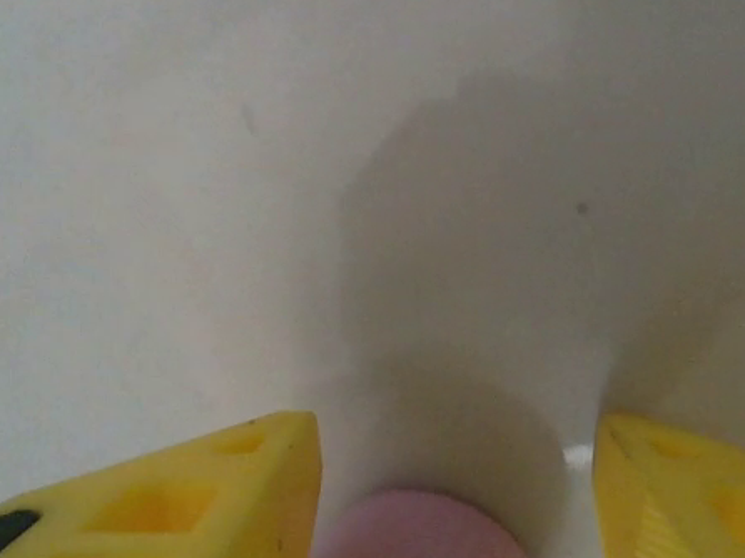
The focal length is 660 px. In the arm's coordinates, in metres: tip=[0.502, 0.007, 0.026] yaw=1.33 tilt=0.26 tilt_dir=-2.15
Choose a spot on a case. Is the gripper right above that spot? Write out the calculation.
Case: pixel (426, 557)
Where the gripper would land: (466, 418)
Gap right in the picture ≈ -0.003 m
Gap up in the picture ≈ -0.014 m
Picture right, in the arm's axes = (cos(yaw), sin(yaw)) = (cos(1.33), sin(1.33)) = (0.238, 0.971)
Picture up, in the arm's axes = (-sin(yaw), cos(yaw)) = (-0.971, 0.238)
Move = gap right × picture right + gap up × picture up = -0.003 × (0.238, 0.971) + (-0.014) × (-0.971, 0.238) = (0.013, -0.006) m
Target = tip + move = (0.502, 0.007) + (0.013, -0.006) = (0.515, 0.001) m
Distance to move = √(0.013² + (-0.006)²) = 0.014 m
Lined up (within 0.02 m)? 0.014 < 0.02, so yes
